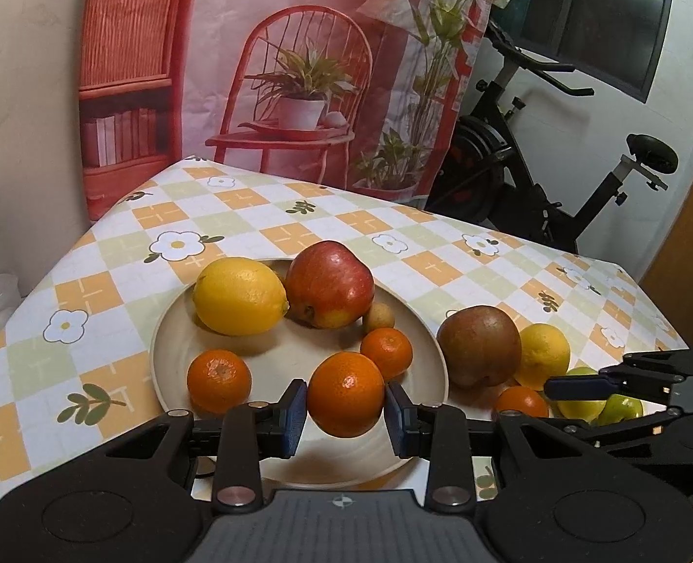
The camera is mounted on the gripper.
Could you estimate how far the lemon at 240,295 is from the camera? I need it in centimeters. Use a full sentence.
=> The distance from the camera to the lemon at 240,295 is 21.9 centimeters.
At what distance from the camera does the beige plate at 175,334 appear? I need it in centimeters. Use a full sentence.
=> In camera coordinates, the beige plate at 175,334 has a depth of 21.9 centimeters.
Depth check: which is nearer the camera, the small tan fruit at 379,316 or the spot at 462,429? Use a full sentence.
=> Comparing how far the small tan fruit at 379,316 and the spot at 462,429 are from the camera, the nearer is the spot at 462,429.
Give me the difference in range between the checked tablecloth at 302,226 and the brownish apple at 479,344, the first being farther. I need it in centimeters. Use a full sentence.
=> Depth-wise, the checked tablecloth at 302,226 exceeds the brownish apple at 479,344 by 17.5 centimeters.
Distance, the small mandarin at 386,346 to the lemon at 240,295? I need it in centimeters. Use a full sentence.
=> Measured in 3D, the distance from the small mandarin at 386,346 to the lemon at 240,295 is 10.0 centimeters.
If I drew a straight line from the beige plate at 175,334 to the checked tablecloth at 302,226, how long would it be? I need it in centimeters. Use a full sentence.
=> distance from the beige plate at 175,334 to the checked tablecloth at 302,226 is roughly 22.1 centimeters
